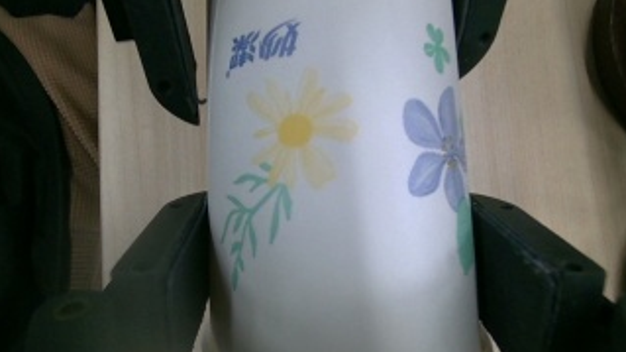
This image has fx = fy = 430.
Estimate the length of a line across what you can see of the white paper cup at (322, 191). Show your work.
True size ≈ 4.2 cm
Edge pixels: (210, 191), (466, 191)
Size in pixels = 466 − 210 = 256 px
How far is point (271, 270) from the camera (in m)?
0.06
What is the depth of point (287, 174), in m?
0.06
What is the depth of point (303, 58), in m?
0.06
